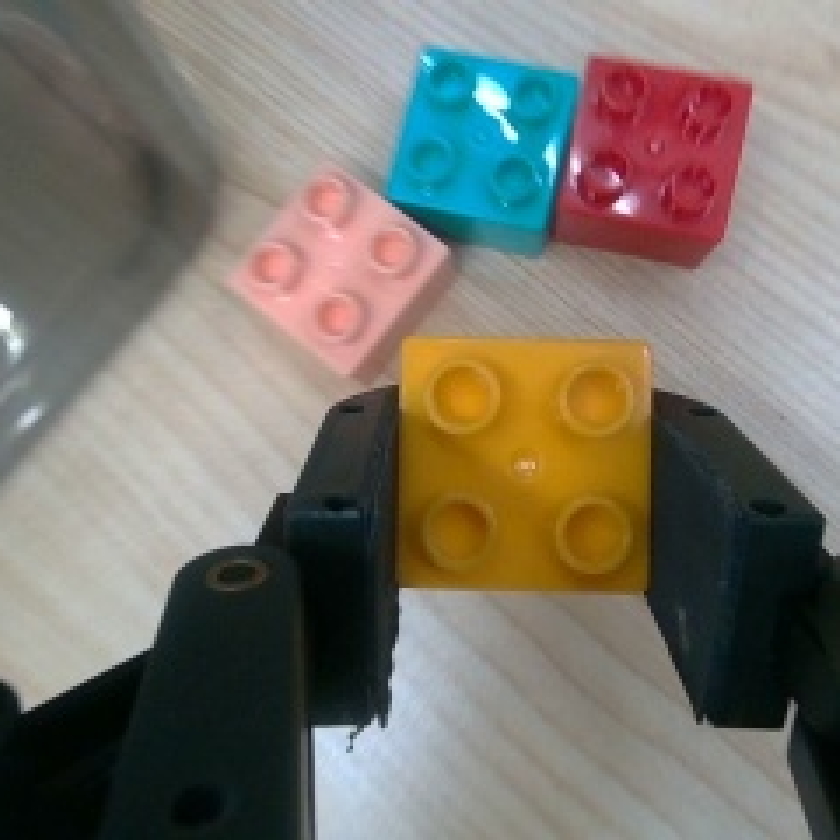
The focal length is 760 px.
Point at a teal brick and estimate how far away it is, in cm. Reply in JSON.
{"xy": [484, 120], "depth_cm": 14.6}
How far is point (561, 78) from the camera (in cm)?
14.6
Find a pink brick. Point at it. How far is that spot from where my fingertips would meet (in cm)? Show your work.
Where the fingertips would meet: pixel (503, 462), depth ~ 11.2 cm
Pink brick: pixel (341, 267), depth ~ 14.5 cm
Ahead = object depth - fingertip depth = 14.5 - 11.2 = 3.3 cm
Right of the fingertips ~ -2.8 cm
Down from the fingertips ~ -3.5 cm
Distance = sqrt(ahead**2 + right**2 + down**2) = sqrt(3.3**2 + (-2.8)**2 + (-3.5)**2) = 5.6 cm
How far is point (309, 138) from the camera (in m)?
0.169
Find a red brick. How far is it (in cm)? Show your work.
Location: (652, 155)
Edge pixels: (635, 254), (670, 68)
Size in the image = sqrt((670 - 635)**2 + (254 - 68)**2) = 189 px
Actual size ~ 3.5 cm
Depth = focal length * actual size / size in the image = 760 * 3.5 / 189 = 14.1 cm
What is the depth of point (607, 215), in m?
0.143
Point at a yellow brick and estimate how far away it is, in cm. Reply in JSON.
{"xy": [526, 463], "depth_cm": 10.6}
